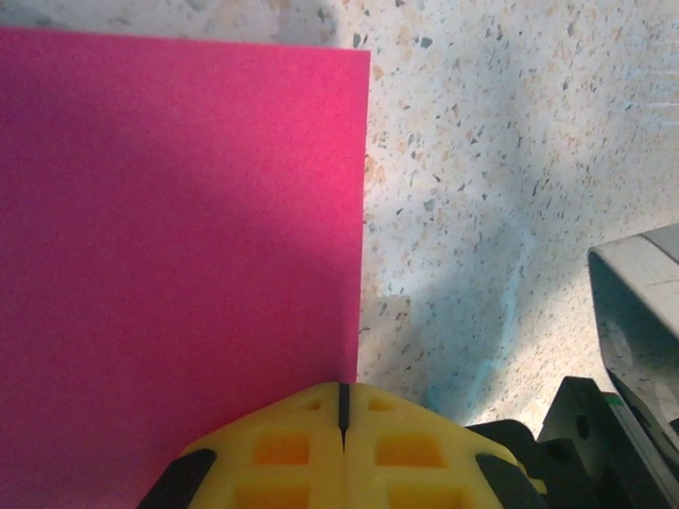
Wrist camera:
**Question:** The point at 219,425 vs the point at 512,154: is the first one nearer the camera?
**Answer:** yes

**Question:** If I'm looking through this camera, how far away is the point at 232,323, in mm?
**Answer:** 73

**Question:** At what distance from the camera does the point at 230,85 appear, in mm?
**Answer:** 61

